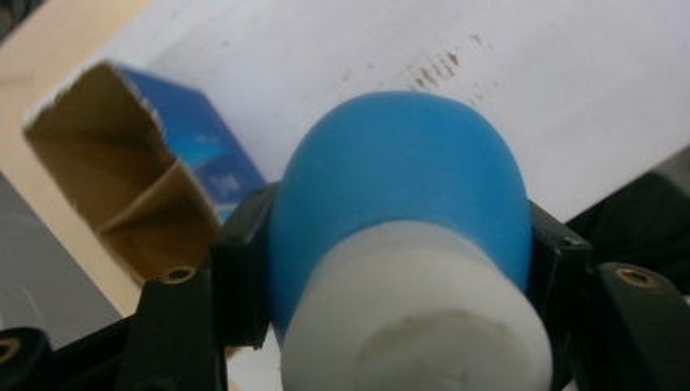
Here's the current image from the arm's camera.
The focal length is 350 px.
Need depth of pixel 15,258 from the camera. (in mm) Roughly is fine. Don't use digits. one thousand one hundred ninety-nine millimetres
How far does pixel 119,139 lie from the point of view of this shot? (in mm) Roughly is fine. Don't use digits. three hundred ninety-two millimetres
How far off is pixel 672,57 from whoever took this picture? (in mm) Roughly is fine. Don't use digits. three hundred ninety millimetres
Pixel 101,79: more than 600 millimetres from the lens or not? no
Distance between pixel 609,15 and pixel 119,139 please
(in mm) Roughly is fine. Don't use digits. five hundred sixty millimetres
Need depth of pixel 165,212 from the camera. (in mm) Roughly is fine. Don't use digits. three hundred fifty-nine millimetres
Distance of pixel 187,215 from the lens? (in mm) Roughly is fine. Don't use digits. four hundred fifteen millimetres
